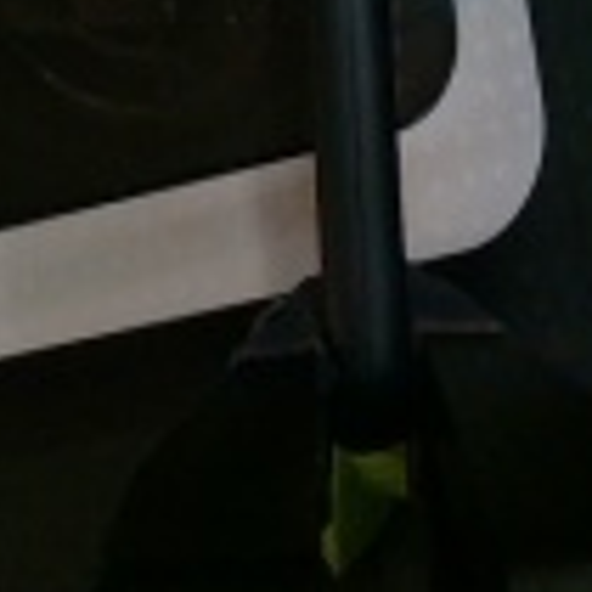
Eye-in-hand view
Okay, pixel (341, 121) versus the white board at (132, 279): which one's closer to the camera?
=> Pixel (341, 121)
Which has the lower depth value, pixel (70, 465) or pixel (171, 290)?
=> Pixel (171, 290)
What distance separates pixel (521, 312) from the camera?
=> About 7.6 inches
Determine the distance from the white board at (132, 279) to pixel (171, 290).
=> About 0.3 inches
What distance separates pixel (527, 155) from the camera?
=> About 6.6 inches
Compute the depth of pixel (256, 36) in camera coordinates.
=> About 7.3 inches
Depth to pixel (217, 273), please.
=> About 7.1 inches
